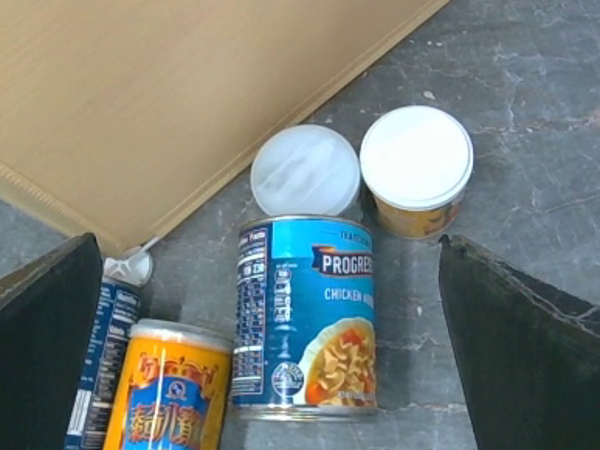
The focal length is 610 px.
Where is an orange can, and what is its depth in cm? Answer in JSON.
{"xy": [166, 424], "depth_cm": 33.8}
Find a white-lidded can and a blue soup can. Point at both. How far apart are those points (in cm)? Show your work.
White-lidded can: pixel (417, 152), depth ≈ 35.9 cm
Blue soup can: pixel (303, 351), depth ≈ 31.9 cm
Offset across the image ≈ 12.8 cm
Depth offset = 35.9 − 31.9 = 4.0 cm
Distance = √(offset across the image² + depth offset²) = √(12.8² + 4.0²) = 13.4 cm
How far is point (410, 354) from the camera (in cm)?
38.8
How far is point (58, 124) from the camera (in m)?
0.288
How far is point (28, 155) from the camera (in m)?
0.291
